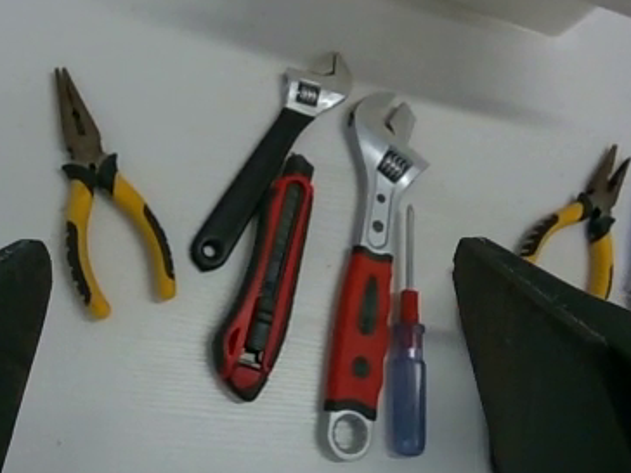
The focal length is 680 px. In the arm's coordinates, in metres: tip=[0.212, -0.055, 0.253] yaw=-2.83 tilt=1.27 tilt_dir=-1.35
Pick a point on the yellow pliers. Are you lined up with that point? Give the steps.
Yellow pliers: pixel (92, 168)
Spot straight below the gripper: (132, 370)
Offset right in the picture ≈ -0.033 m
Offset up in the picture ≈ 0.116 m
Picture right, in the arm's axes = (cos(yaw), sin(yaw)) = (cos(-2.83), sin(-2.83)) = (-0.952, -0.307)
Picture up, in the arm's axes = (-sin(yaw), cos(yaw)) = (0.307, -0.952)
Move = offset right × picture right + offset up × picture up = -0.033 × (-0.952, -0.307) + 0.116 × (0.307, -0.952) = (0.067, -0.100) m
Goal = tip + move = (0.212, -0.055) + (0.067, -0.100) = (0.279, -0.155) m
Distance to move = √(0.067² + (-0.100)²) = 0.120 m
Lined up (within 0.02 m)? 0.120 ≥ 0.02, so no
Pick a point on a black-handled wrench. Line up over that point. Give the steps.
Black-handled wrench: pixel (319, 87)
Spot straight below the gripper: (132, 370)
Offset right in the picture ≈ 0.116 m
Offset up in the picture ≈ 0.197 m
Picture right, in the arm's axes = (cos(yaw), sin(yaw)) = (cos(-2.83), sin(-2.83)) = (-0.952, -0.307)
Picture up, in the arm's axes = (-sin(yaw), cos(yaw)) = (0.307, -0.952)
Move = offset right × picture right + offset up × picture up = 0.116 × (-0.952, -0.307) + 0.197 × (0.307, -0.952) = (-0.050, -0.223) m
Goal = tip + move = (0.212, -0.055) + (-0.050, -0.223) = (0.162, -0.278) m
Distance to move = √((-0.050)² + (-0.223)²) = 0.229 m
Lined up already (within 0.02 m)? 0.229 ≥ 0.02, so no
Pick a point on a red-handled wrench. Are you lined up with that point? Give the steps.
Red-handled wrench: pixel (389, 165)
Spot straight below the gripper: (132, 370)
Offset right in the picture ≈ 0.166 m
Offset up in the picture ≈ 0.143 m
Picture right, in the arm's axes = (cos(yaw), sin(yaw)) = (cos(-2.83), sin(-2.83)) = (-0.952, -0.307)
Picture up, in the arm's axes = (-sin(yaw), cos(yaw)) = (0.307, -0.952)
Move = offset right × picture right + offset up × picture up = 0.166 × (-0.952, -0.307) + 0.143 × (0.307, -0.952) = (-0.114, -0.187) m
Goal = tip + move = (0.212, -0.055) + (-0.114, -0.187) = (0.098, -0.242) m
Distance to move = √((-0.114)² + (-0.187)²) = 0.219 m
Lined up (within 0.02 m)? 0.219 ≥ 0.02, so no
